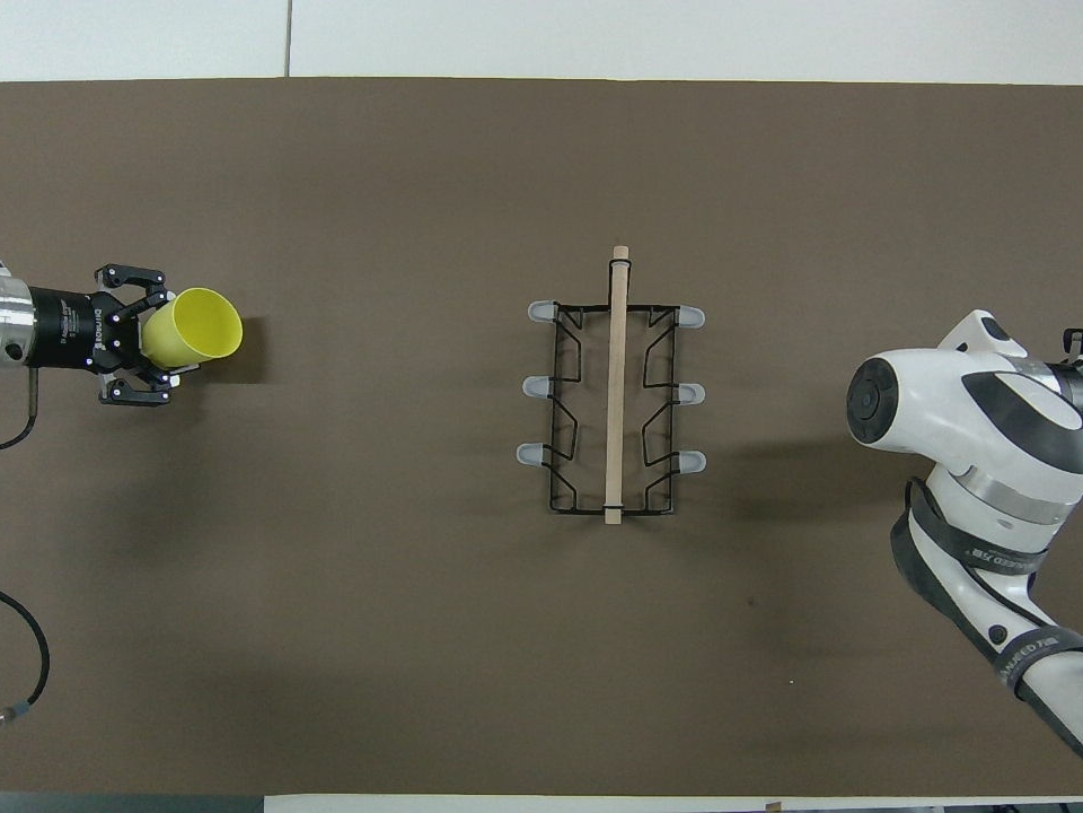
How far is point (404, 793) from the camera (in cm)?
81.3
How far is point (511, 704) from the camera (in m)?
0.818
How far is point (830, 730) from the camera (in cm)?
81.4
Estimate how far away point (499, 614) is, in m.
0.836
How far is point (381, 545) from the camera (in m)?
0.842
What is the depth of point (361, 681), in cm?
82.2
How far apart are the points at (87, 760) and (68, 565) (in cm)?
20.5
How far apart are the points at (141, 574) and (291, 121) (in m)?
0.530
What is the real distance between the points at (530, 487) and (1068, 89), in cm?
77.1
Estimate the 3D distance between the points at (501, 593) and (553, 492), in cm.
12.2
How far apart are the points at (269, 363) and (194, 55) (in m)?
0.384
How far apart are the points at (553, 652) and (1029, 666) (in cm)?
47.4
